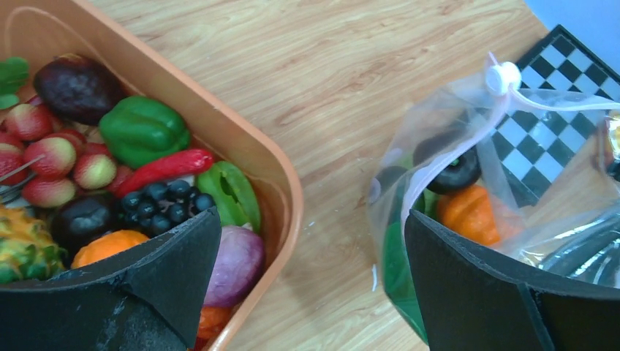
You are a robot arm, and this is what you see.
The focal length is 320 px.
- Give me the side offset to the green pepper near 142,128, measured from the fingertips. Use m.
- left by 0.175 meters
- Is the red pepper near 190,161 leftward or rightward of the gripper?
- left
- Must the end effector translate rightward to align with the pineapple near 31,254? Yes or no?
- no
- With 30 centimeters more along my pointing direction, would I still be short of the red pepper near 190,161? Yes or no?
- no
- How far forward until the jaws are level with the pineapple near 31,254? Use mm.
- around 22 millimeters
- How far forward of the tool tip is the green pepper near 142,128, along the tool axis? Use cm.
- around 15.9 centimeters
